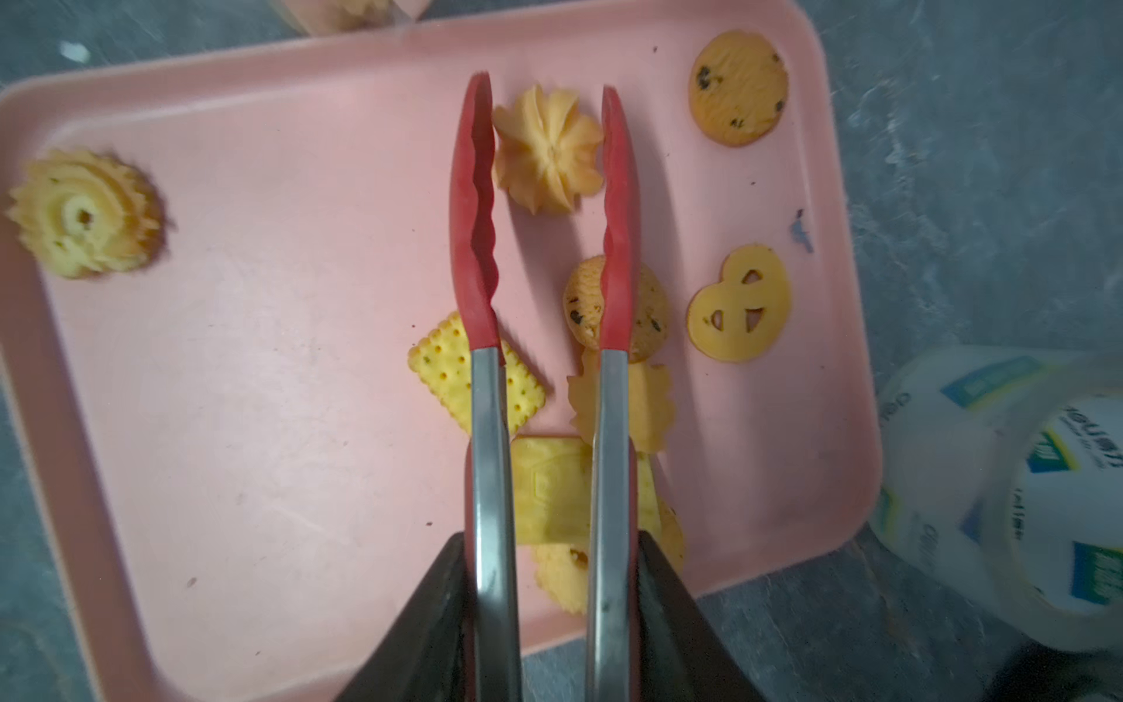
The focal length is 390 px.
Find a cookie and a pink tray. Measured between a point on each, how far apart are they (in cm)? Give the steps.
Cookie: pixel (739, 76), depth ≈ 15.9 cm
Pink tray: pixel (243, 447), depth ≈ 14.6 cm
Gap in the image plane ≈ 23.5 cm
Depth gap = 15.9 − 14.6 = 1.3 cm
Straight-line distance = √(gap in the image plane² + depth gap²) = √(23.5² + 1.3²) = 23.5 cm
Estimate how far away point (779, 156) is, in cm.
17.0
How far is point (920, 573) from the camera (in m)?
0.192
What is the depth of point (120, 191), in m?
0.132
